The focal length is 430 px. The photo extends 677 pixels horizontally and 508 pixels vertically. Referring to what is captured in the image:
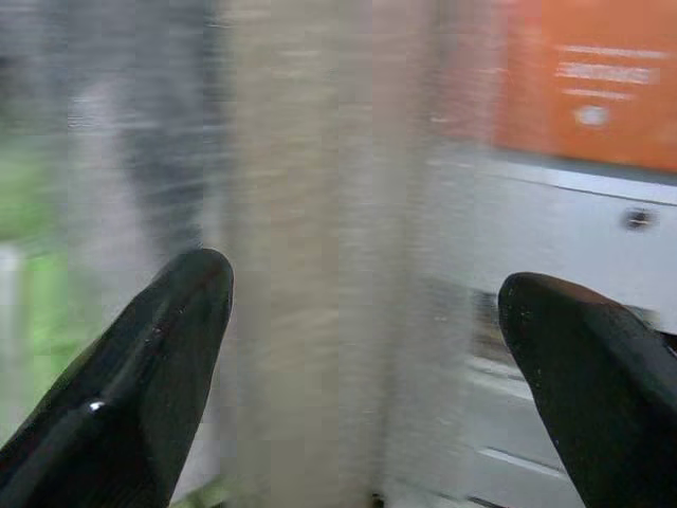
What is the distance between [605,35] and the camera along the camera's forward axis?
1.059ft

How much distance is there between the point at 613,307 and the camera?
0.07 metres

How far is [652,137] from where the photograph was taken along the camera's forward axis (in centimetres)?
34.9

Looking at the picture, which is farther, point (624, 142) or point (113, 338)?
point (624, 142)

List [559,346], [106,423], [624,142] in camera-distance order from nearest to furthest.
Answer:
[106,423] → [559,346] → [624,142]

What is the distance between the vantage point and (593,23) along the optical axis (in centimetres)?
32.2

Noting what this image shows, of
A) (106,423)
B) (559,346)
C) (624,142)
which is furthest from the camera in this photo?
(624,142)

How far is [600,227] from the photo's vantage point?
0.40 metres

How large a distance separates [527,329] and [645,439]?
0.03 meters

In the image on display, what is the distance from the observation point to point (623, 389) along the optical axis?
0.06 m

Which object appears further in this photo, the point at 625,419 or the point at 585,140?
the point at 585,140

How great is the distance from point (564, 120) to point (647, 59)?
0.07 m

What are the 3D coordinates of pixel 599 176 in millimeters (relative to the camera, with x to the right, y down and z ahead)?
(231, -70, 379)

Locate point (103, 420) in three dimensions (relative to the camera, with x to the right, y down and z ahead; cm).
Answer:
(-3.0, 2.1, 5.5)

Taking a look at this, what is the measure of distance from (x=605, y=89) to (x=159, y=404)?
397mm

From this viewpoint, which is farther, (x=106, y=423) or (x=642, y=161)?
(x=642, y=161)

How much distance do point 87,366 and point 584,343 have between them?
7.6 centimetres

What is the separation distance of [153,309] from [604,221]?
0.43m

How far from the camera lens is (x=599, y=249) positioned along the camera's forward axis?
413mm

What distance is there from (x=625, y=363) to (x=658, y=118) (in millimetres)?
372

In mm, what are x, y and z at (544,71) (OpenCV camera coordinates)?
(165, -148, 344)

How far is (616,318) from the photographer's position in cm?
6.9

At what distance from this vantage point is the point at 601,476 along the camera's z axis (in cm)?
6.7
